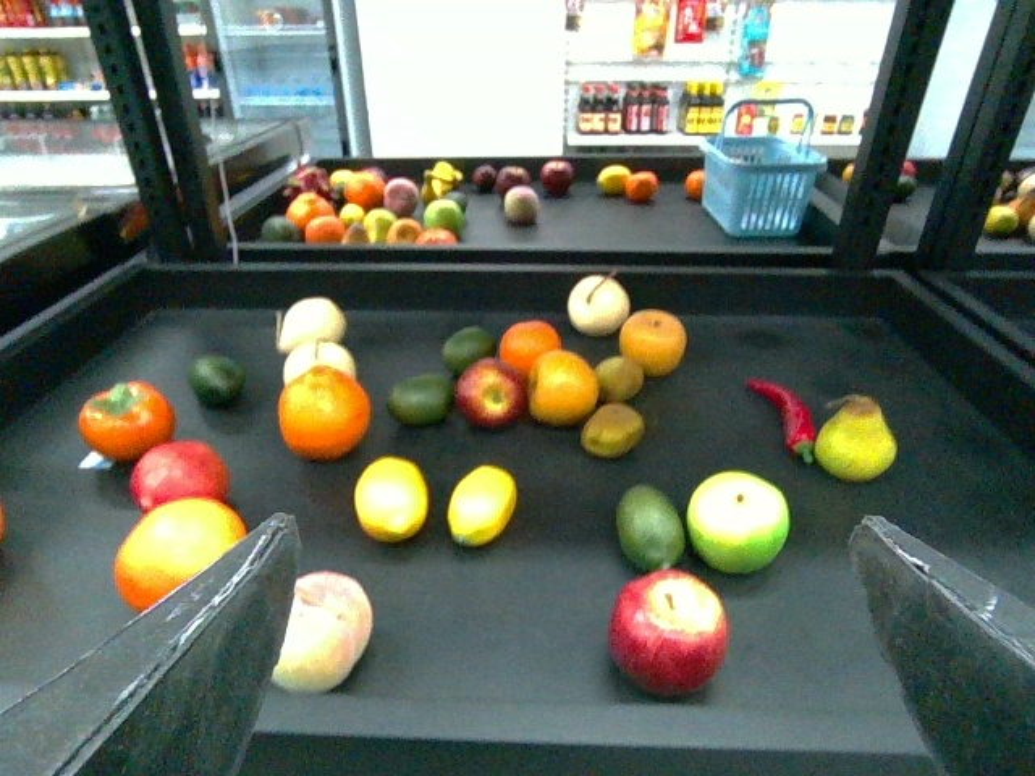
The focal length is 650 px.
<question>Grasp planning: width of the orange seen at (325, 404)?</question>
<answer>About 9.5 centimetres</answer>
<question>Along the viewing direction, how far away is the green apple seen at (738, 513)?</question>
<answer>About 54.3 centimetres</answer>
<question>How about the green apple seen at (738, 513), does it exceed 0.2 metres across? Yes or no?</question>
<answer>No</answer>
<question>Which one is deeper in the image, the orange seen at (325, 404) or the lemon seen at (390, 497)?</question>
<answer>The orange</answer>
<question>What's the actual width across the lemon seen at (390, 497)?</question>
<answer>About 6.6 centimetres</answer>
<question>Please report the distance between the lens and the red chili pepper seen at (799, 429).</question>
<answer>About 71.8 centimetres</answer>
